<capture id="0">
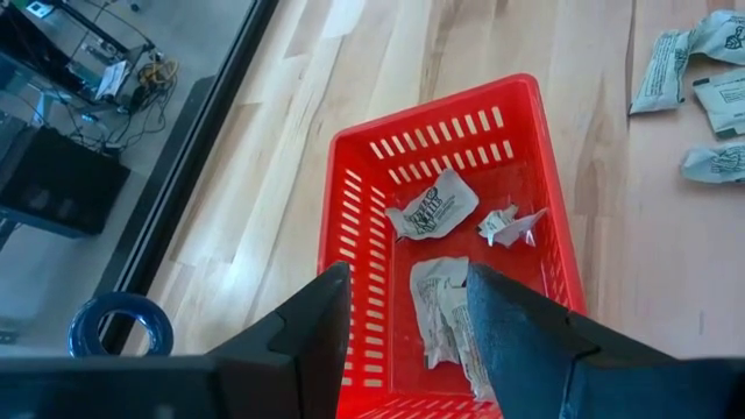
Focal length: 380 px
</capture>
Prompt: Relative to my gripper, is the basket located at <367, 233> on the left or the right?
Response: Left.

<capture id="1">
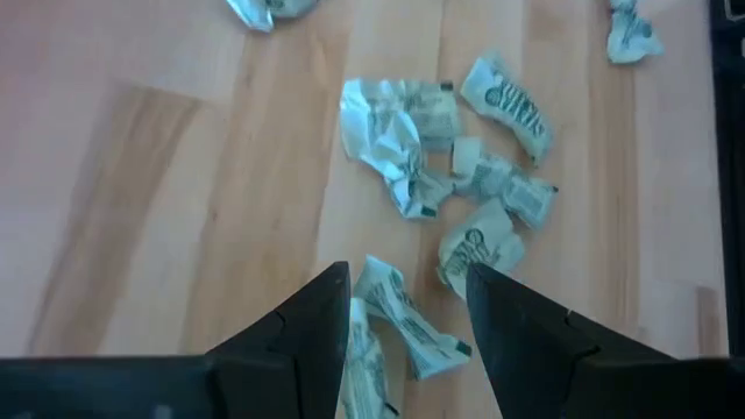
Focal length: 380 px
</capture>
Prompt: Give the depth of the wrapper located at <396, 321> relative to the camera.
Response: Around 14.4 centimeters.

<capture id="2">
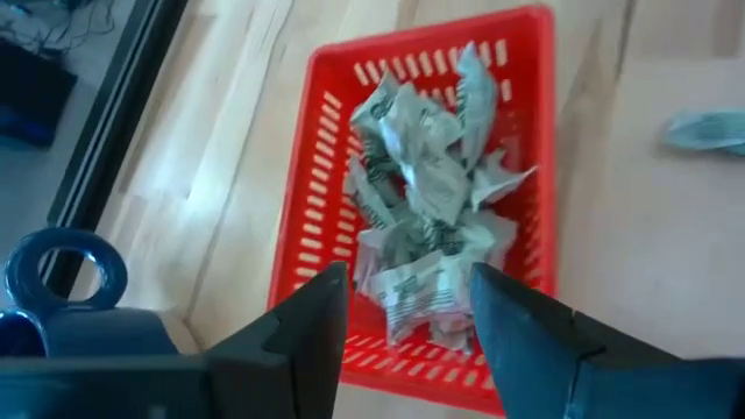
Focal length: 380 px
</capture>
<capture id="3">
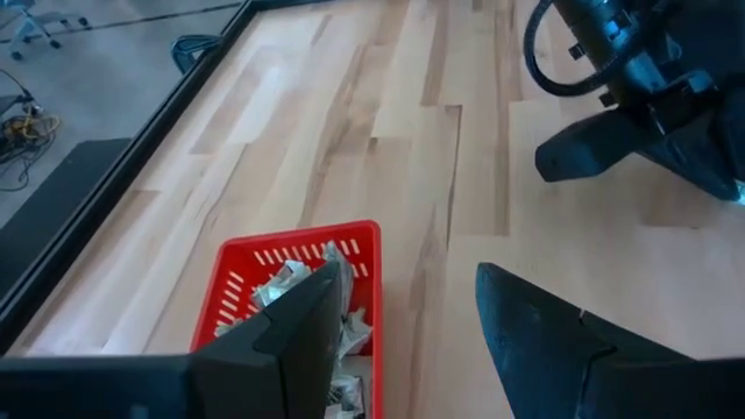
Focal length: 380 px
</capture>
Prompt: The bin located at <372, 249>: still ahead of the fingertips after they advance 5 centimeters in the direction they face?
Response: Yes.

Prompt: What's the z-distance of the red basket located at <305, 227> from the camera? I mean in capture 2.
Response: Around 18.5 centimeters.

